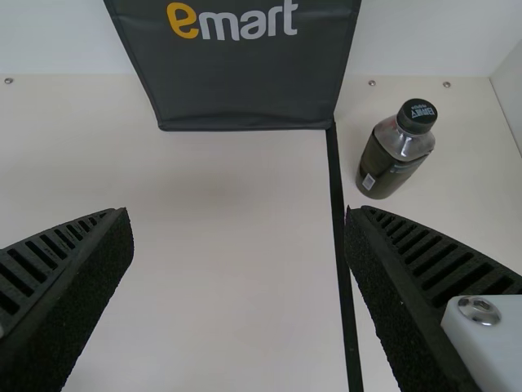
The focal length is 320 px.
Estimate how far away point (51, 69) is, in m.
0.605
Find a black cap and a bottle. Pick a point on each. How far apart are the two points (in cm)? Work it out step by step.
Black cap: at (418, 114), depth: about 35.4 cm
Bottle: at (401, 142), depth: about 38.0 cm
Gap in the image plane: about 2.7 cm
Depth gap = 38.0 - 35.4 = 2.6 cm
Total distance = sqrt(gap in the image plane^2 + depth gap^2) = sqrt(2.7^2 + 2.6^2) = 3.7 cm
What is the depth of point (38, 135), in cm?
54.8
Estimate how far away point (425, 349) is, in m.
0.062
